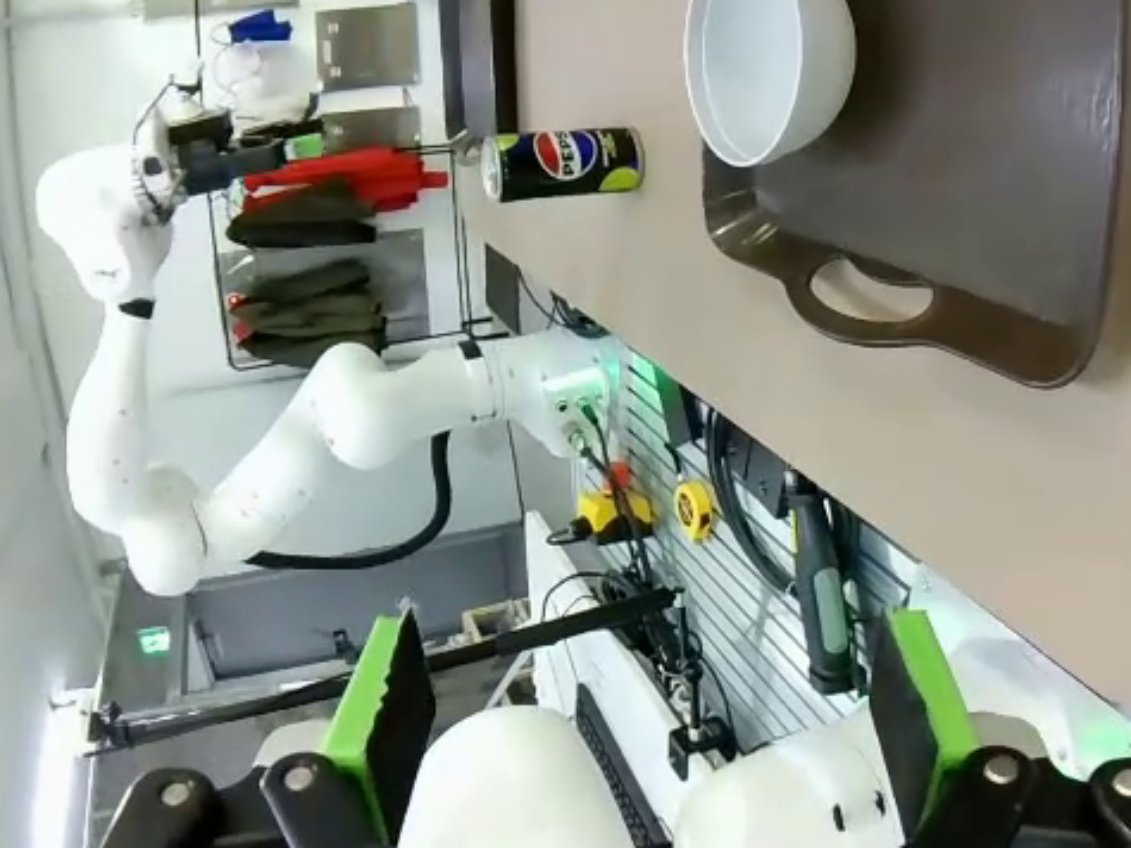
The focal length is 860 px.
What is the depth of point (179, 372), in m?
4.24
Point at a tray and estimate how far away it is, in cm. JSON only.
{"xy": [963, 177], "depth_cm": 34.2}
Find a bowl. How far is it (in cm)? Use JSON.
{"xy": [772, 46], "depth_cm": 41.8}
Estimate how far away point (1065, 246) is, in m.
0.30
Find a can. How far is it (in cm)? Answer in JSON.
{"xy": [527, 165], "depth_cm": 61.3}
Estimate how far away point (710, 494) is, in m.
0.96
